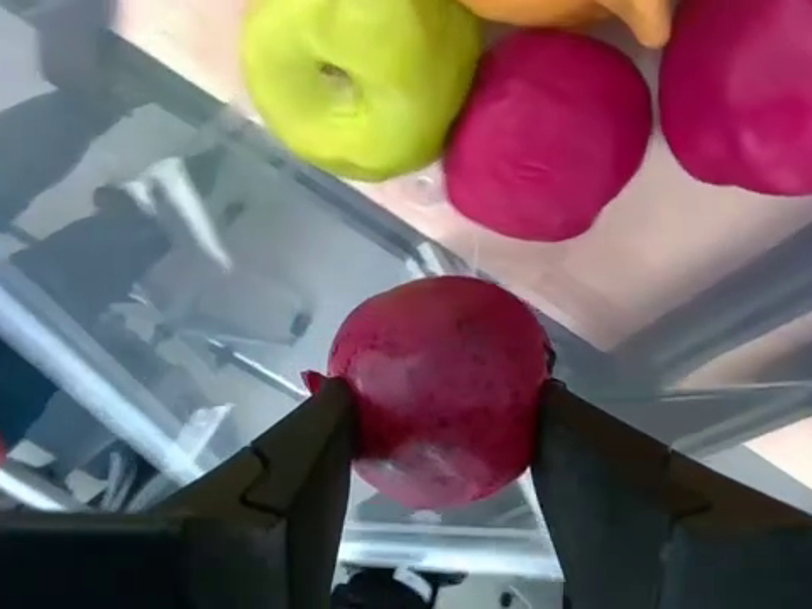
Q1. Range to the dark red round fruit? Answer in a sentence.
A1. In camera coordinates, the dark red round fruit has a depth of 91 millimetres.

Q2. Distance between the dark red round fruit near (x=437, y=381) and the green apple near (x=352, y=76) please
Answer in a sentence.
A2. As the crow flies, the dark red round fruit to the green apple is 91 millimetres.

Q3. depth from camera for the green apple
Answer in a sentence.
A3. Along the camera's viewing axis, the green apple is 143 millimetres out.

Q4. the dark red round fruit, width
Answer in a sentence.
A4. A gripper closing on the dark red round fruit needs an opening of about 36 millimetres.

